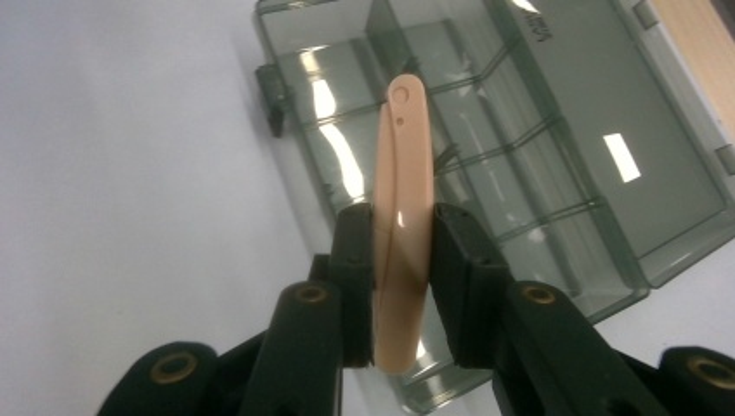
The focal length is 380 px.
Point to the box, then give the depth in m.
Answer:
[555, 148], 0.206 m

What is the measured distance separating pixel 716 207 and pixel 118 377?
35.0 centimetres

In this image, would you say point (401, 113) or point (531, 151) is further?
point (531, 151)

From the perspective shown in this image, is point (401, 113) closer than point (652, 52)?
Yes

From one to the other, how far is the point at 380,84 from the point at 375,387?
0.17 meters

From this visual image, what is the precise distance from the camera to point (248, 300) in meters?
0.18

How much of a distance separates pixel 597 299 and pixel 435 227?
0.15 metres

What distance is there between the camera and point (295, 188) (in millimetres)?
199

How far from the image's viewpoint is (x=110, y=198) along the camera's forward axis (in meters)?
0.18

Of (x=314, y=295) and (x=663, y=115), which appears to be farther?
(x=663, y=115)

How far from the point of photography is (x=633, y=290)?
0.602 ft

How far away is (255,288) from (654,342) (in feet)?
0.75

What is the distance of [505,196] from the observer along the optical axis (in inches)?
8.61

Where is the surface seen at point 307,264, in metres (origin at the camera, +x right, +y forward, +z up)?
(-0.030, 0.191, -0.029)

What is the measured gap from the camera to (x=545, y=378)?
0.171ft

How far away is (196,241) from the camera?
183 millimetres

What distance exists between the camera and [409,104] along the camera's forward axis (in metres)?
0.09

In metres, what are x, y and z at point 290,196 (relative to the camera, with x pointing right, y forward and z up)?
(-0.040, 0.197, 0.006)
